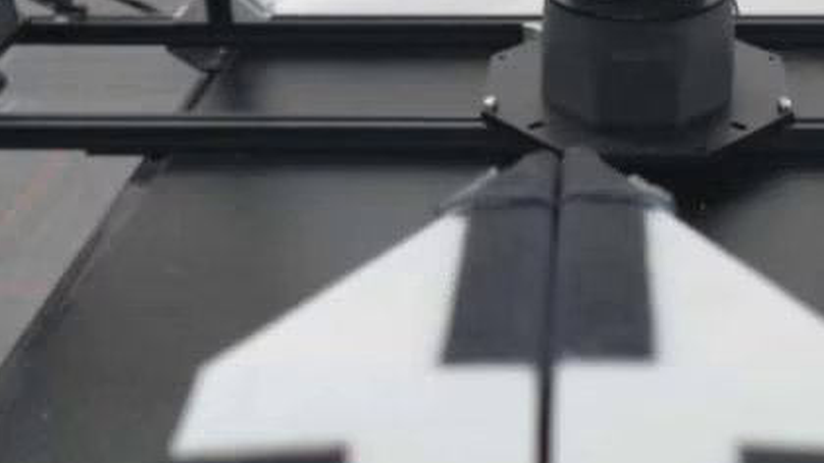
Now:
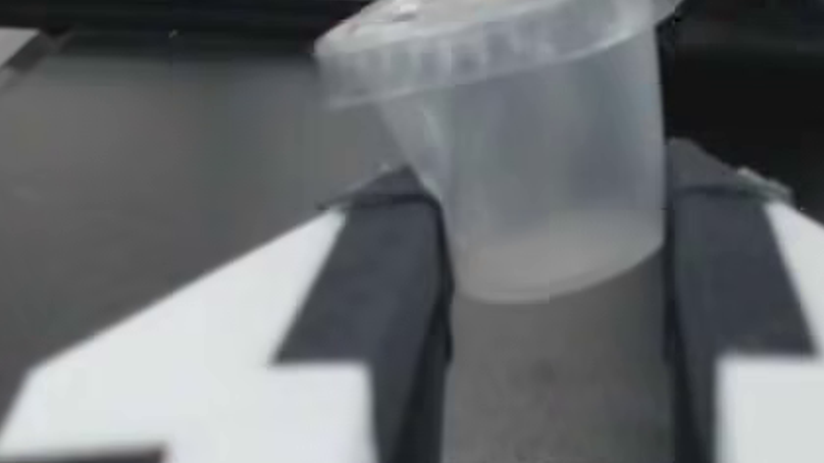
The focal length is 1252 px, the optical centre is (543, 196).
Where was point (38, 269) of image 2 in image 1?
[189, 311]
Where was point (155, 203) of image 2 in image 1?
[251, 268]
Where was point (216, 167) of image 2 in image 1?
[285, 244]
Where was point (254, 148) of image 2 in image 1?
[306, 230]
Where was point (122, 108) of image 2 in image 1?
[216, 209]
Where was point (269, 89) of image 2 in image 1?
[309, 190]
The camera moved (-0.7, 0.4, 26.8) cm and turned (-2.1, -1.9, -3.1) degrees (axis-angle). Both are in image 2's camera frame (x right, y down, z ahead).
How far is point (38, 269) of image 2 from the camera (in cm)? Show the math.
Match in image 1: (189, 311)
Lens distortion: small
With the camera's turn undone = (189, 311) rotated by (2.1, 1.9, 3.1) degrees = (230, 246)
Disparity in x = 230 − 38 = 192 px
Pixels from centre = 230 − 543 = -313 px
Depth = (focal length × move right − pixels from centre × move ahead) ÷ disparity = (1252 × (-0.7) − (-313) × 26.8) ÷ 192 = (-876.4 − (-8388.4)) ÷ 192 = 7512 ÷ 192 = 39.1 cm
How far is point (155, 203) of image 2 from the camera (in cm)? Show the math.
Match in image 1: (251, 268)
Lens distortion: small
With the camera's turn undone = (251, 268) rotated by (2.1, 1.9, 3.1) degrees = (293, 207)
Disparity in x = 293 − 155 = 138 px
Pixels from centre = 293 − 543 = -250 px
Depth = (focal length × move right − pixels from centre × move ahead) ÷ disparity = (1252 × (-0.7) − (-250) × 26.8) ÷ 138 = (-876.4 − (-6700)) ÷ 138 = 5823.6 ÷ 138 = 42.2 cm
